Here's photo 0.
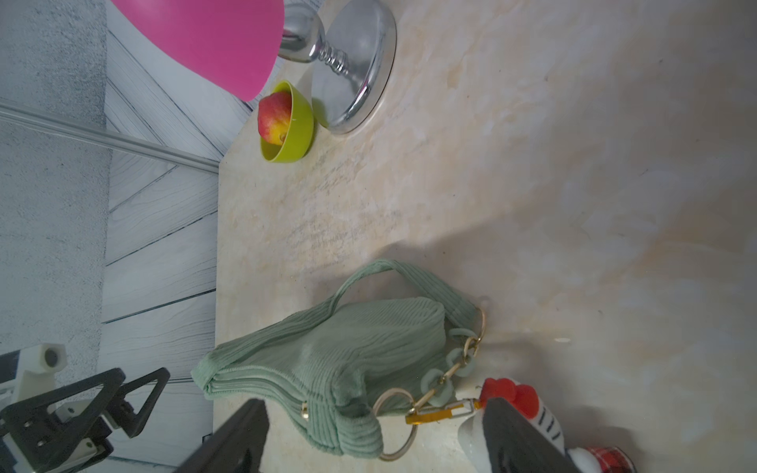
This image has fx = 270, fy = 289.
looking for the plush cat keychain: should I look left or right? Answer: right
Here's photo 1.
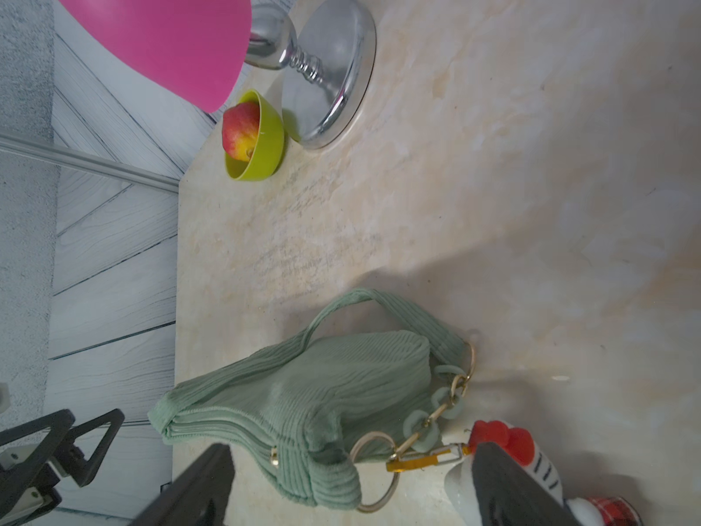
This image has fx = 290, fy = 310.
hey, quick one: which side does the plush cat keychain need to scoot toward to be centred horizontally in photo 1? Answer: left
